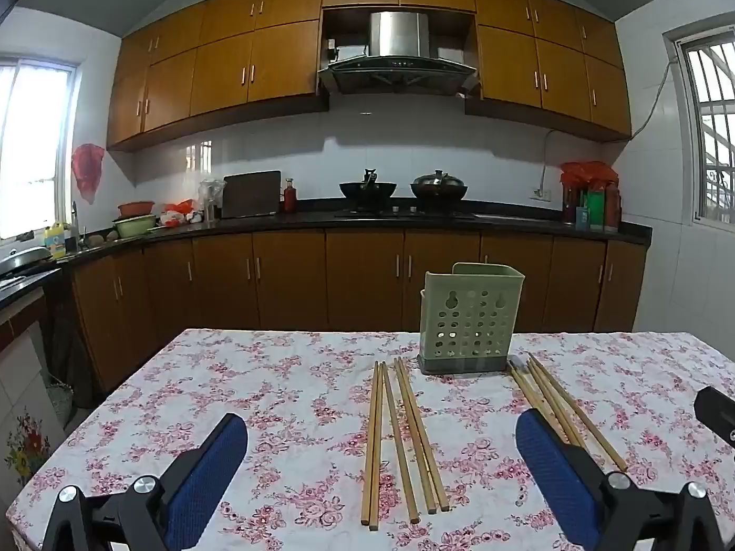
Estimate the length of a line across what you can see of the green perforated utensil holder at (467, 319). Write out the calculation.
Real size: about 15.8 cm
Opposite edges: (467, 373), (474, 263)
Size in the image = sqrt((474 - 467)^2 + (373 - 263)^2) = 110 px
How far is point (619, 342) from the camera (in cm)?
54.3
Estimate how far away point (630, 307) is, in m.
1.637
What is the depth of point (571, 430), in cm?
31.0
